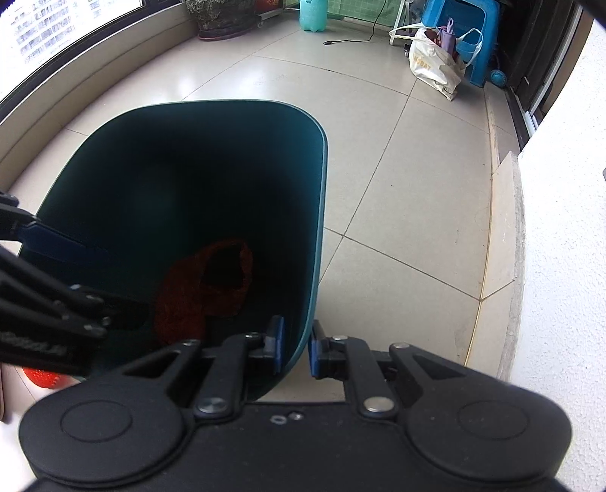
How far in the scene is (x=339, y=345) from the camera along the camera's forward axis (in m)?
0.094

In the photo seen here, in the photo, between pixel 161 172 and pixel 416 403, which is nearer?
pixel 416 403

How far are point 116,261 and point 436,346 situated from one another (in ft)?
1.327

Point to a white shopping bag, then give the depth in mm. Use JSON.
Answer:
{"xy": [435, 64], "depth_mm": 632}

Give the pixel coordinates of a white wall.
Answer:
(560, 226)

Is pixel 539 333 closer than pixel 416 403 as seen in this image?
No

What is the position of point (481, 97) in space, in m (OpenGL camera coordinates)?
(0.615, 0.544, -0.736)

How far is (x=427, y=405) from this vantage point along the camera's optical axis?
0.053 m

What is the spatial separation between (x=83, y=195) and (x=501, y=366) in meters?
0.450

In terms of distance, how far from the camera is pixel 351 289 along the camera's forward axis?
15.83 inches

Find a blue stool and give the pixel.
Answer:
(466, 27)

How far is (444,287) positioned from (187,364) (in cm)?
42.0

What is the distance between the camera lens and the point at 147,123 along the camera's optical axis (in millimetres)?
177

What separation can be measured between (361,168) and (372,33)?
0.867 metres

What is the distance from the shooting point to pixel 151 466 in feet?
0.109

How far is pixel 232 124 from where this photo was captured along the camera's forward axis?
0.599 ft

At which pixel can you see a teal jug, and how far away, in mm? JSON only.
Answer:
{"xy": [314, 14], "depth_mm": 806}

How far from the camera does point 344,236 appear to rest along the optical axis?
1.456ft

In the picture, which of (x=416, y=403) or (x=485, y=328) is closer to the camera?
(x=416, y=403)

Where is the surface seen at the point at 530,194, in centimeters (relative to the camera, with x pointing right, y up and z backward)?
(38.8, 10.3, -36.8)

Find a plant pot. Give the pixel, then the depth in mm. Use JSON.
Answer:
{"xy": [222, 16], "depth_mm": 756}

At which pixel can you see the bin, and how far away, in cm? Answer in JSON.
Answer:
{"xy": [189, 159], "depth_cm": 21.4}

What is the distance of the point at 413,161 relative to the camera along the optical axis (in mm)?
537
